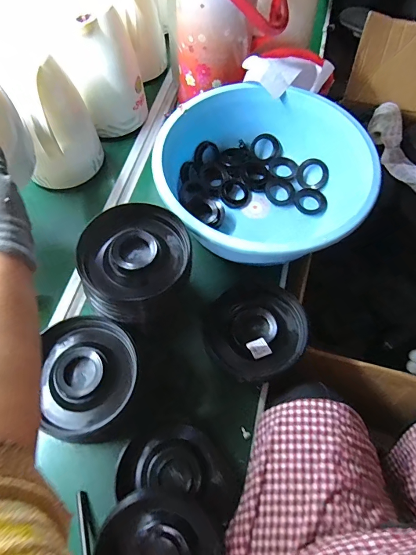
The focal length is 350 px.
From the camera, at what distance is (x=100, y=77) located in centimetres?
67.7

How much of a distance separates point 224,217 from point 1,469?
0.541 m

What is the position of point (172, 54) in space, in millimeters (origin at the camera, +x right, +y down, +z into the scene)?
(-85, -535, 838)

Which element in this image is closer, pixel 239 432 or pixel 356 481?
pixel 356 481

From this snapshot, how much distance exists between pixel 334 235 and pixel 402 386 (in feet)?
0.991

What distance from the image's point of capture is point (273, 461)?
1.484ft

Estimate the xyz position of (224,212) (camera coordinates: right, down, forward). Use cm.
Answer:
(3.1, -12.5, 66.9)

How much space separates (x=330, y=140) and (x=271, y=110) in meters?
0.130

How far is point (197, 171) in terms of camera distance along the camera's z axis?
27.93 inches

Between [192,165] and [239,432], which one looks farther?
[192,165]

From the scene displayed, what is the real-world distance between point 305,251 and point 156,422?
0.345 meters

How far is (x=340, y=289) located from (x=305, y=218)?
0.809 feet

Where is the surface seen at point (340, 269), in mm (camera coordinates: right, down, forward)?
(320, -20, 852)

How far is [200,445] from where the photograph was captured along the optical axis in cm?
51.1

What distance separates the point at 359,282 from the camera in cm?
86.1

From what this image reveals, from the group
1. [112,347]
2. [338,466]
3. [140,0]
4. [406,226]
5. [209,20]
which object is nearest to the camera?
[338,466]

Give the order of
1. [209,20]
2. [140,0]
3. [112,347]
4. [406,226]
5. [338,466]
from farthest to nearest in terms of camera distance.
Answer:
[406,226]
[140,0]
[209,20]
[112,347]
[338,466]

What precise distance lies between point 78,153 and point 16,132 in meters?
0.229

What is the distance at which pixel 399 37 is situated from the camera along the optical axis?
0.891 meters

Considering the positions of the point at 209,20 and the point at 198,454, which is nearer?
the point at 198,454

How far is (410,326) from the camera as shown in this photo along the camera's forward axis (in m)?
0.861

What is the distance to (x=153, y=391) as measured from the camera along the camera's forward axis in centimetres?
53.4

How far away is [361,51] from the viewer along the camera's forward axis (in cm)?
92.0
